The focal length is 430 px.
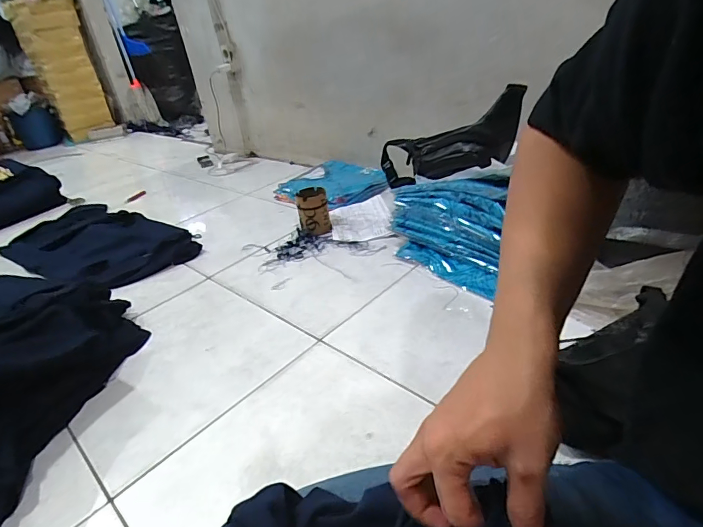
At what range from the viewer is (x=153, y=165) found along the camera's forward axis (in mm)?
1968

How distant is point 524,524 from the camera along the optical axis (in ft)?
0.900

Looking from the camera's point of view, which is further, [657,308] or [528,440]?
[657,308]

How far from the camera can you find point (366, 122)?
1.384 m

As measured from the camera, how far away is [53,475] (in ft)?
1.990

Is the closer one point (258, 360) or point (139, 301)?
point (258, 360)

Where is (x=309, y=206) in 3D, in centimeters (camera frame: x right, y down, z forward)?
(-10.8, -14.7, 111.4)

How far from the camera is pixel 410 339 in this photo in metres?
0.771

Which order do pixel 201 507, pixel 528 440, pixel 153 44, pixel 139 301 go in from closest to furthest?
pixel 528 440 → pixel 201 507 → pixel 139 301 → pixel 153 44

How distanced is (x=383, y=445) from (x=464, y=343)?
231 mm

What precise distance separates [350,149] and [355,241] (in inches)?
20.64

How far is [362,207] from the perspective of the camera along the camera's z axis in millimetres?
1231

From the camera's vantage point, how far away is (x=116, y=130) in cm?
244.0

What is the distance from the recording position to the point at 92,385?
725mm

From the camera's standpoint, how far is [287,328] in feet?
2.737

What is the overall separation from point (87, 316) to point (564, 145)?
781 mm

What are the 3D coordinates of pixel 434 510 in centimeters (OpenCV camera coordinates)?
(5.8, 17.3, 31.0)

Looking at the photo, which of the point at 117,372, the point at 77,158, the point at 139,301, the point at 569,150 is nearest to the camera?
the point at 569,150

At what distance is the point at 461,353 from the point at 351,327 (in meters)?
0.203

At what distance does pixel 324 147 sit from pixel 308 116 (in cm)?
11.2

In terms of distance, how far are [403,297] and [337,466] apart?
0.382 m

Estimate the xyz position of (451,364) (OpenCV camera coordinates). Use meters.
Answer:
(0.159, 0.163, 0.711)

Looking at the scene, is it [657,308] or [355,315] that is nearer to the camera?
[657,308]
